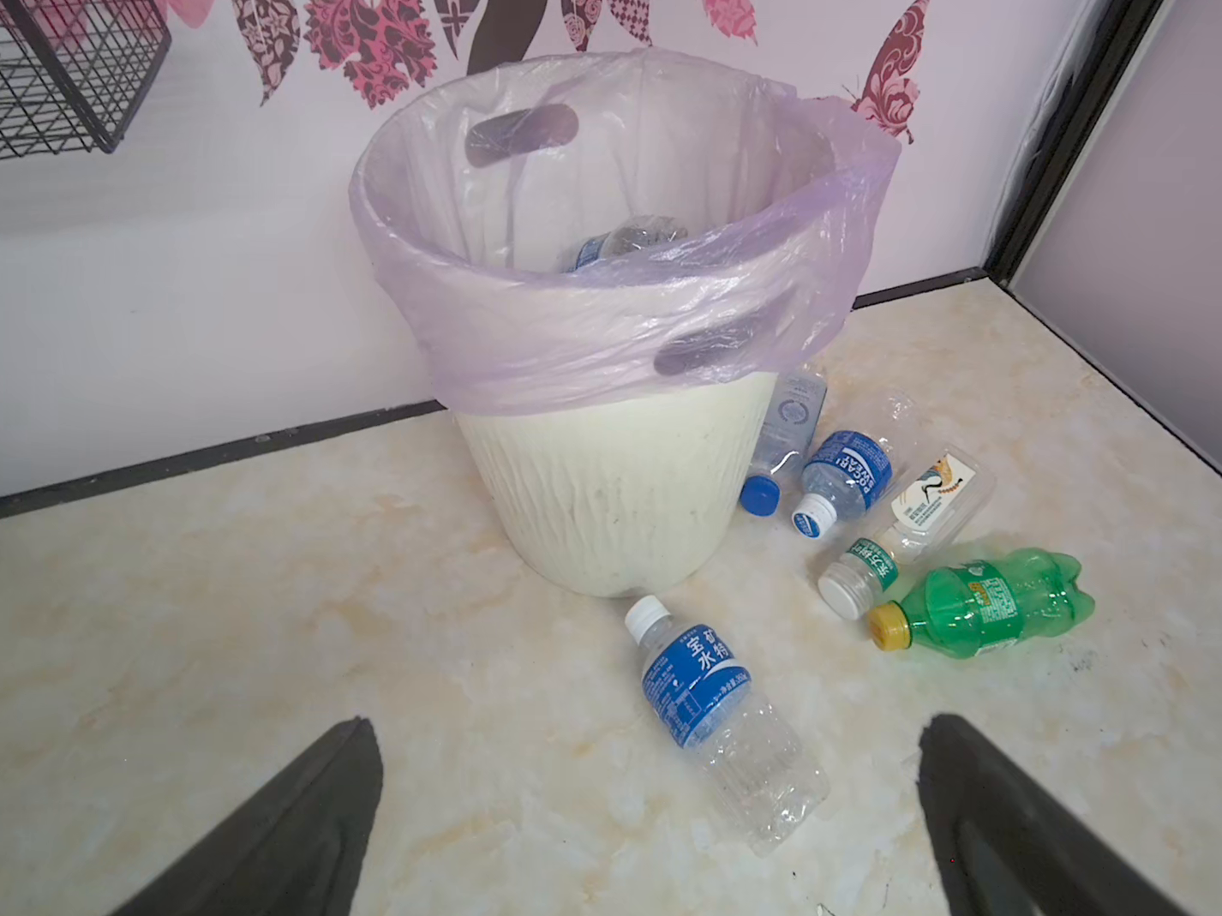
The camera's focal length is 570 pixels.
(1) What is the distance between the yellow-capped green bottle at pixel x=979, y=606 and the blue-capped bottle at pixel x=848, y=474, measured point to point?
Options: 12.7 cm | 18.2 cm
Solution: 12.7 cm
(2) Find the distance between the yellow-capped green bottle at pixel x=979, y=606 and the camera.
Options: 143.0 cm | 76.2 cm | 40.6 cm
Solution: 40.6 cm
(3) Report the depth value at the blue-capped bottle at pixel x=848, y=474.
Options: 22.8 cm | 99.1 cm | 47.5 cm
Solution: 47.5 cm
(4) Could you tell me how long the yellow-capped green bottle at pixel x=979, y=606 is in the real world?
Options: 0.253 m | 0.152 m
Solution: 0.152 m
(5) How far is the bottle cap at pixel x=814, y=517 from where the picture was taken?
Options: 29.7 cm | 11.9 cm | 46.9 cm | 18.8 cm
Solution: 46.9 cm
